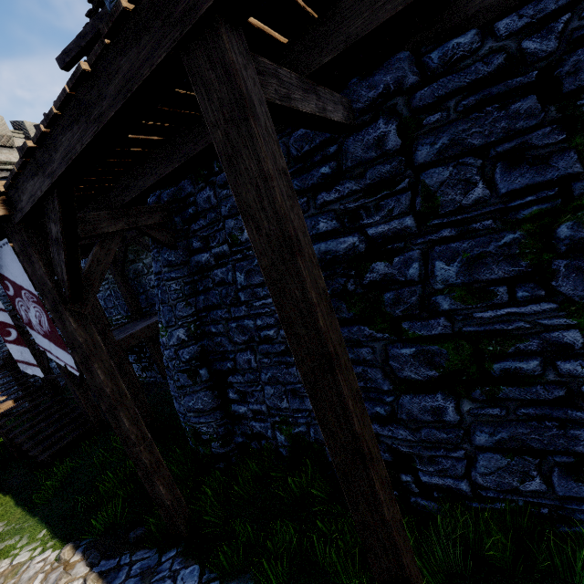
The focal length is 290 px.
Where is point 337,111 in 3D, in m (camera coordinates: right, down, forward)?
(0.49, -1.96, 3.18)

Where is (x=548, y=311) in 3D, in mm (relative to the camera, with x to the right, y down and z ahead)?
(2684, 205, 3051)

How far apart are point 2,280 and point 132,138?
473 cm

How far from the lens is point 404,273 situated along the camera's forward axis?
12.1ft

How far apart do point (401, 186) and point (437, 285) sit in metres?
1.26

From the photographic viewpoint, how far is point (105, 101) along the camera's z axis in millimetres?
2209

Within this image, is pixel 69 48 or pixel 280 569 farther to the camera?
pixel 69 48

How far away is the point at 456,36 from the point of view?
3.06 m

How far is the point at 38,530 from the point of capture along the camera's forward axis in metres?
6.19

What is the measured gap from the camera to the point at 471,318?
135 inches

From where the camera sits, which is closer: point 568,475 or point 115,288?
point 568,475

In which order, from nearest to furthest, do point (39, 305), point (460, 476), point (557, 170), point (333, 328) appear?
point (333, 328), point (557, 170), point (460, 476), point (39, 305)

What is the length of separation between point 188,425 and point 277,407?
7.93 feet

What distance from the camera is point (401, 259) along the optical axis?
12.1 ft

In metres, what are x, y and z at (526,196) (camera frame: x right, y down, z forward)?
(2.38, -0.97, 2.97)

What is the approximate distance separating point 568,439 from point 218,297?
5261mm

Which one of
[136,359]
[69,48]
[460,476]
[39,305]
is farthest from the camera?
[136,359]

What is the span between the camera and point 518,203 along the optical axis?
2.99 meters

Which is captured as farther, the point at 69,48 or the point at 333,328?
the point at 69,48

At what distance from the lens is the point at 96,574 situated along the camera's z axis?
4.72m

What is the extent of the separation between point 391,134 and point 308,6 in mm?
1595

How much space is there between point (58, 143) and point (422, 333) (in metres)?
4.38

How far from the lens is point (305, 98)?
260cm
